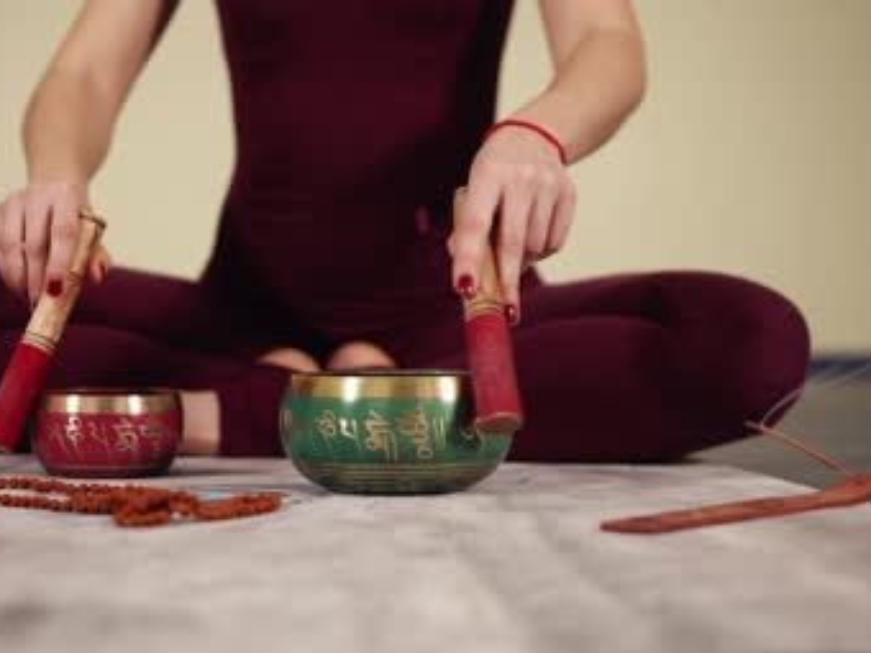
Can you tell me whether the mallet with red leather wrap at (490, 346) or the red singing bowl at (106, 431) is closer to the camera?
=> the mallet with red leather wrap
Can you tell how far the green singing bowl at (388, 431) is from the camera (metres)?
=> 1.21 metres
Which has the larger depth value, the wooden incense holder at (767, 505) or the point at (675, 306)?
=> the point at (675, 306)
